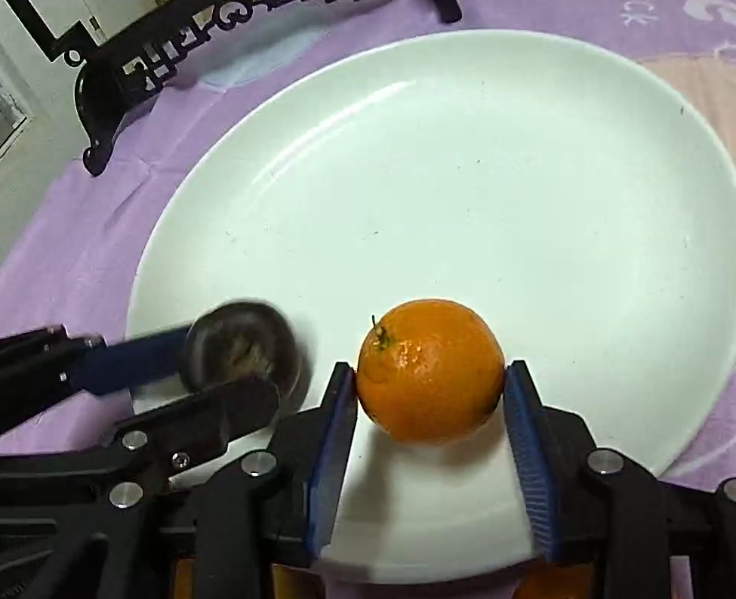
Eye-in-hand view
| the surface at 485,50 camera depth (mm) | 217 |
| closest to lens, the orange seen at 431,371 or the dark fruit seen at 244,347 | orange |
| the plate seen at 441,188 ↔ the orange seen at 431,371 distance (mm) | 118 |
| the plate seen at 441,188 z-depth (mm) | 206 |
